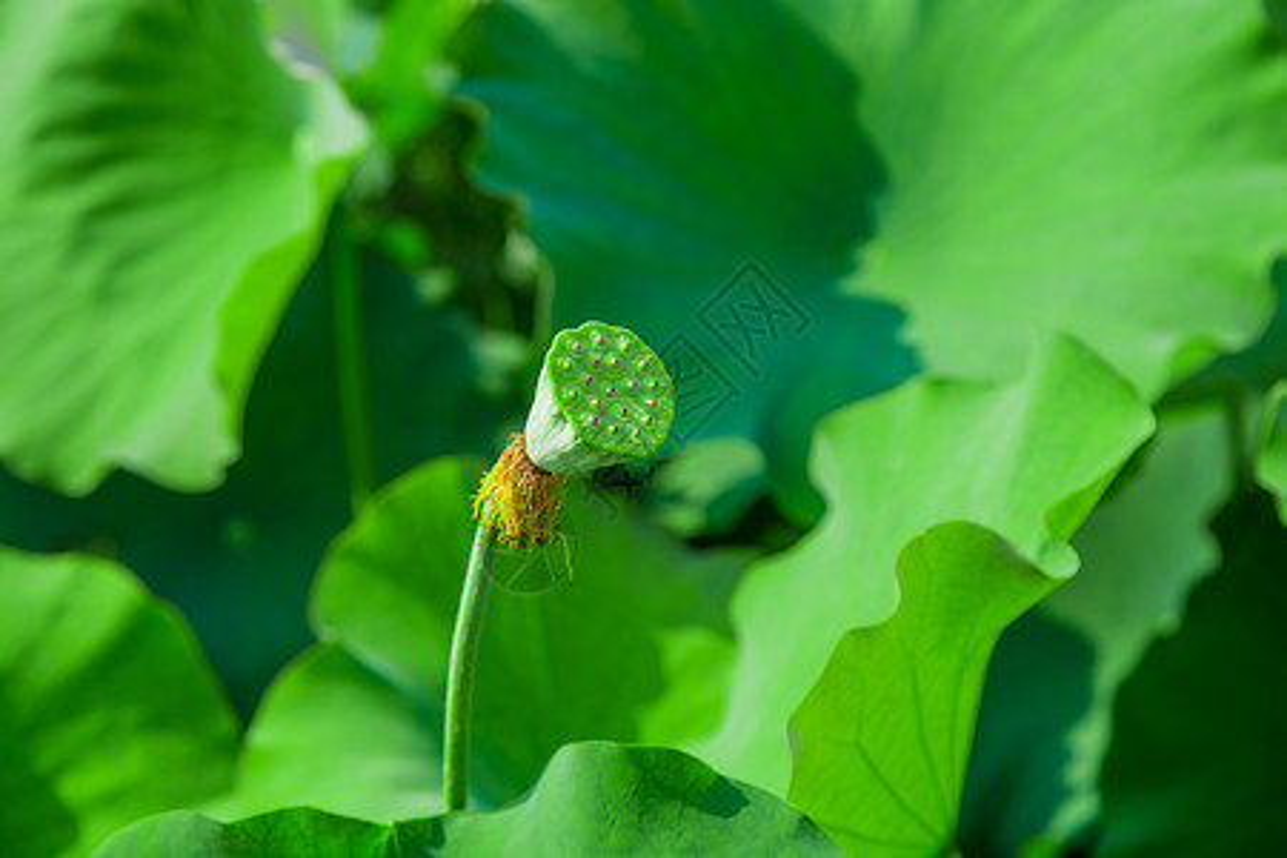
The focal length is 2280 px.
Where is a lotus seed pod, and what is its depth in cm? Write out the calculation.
Pixel: (599, 401)
Endpoints: (541, 467), (647, 347)
Span in pixels = √((647 − 541)² + (467 − 347)²) = 160 px
Physical span ≈ 7.8 cm
Distance from the camera = focal length × physical span / span in pixels = 2280 × 7.8 / 160 = 111.2 cm
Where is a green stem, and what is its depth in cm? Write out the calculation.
Pixel: (350, 361)
Endpoints: (338, 210), (361, 507)
Span in pixels = √((361 − 338)² + (507 − 210)²) = 298 px
Physical span ≈ 25.3 cm
Distance from the camera = focal length × physical span / span in pixels = 2280 × 25.3 / 298 = 193.6 cm
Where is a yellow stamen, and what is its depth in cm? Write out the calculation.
Pixel: (519, 499)
Endpoints: (516, 436), (524, 547)
Span in pixels = √((524 − 516)² + (547 − 436)²) = 111 px
Physical span ≈ 5.5 cm
Distance from the camera = focal length × physical span / span in pixels = 2280 × 5.5 / 111 = 113.0 cm
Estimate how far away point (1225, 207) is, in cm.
162.2
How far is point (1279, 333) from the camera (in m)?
1.934
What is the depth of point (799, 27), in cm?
177.2
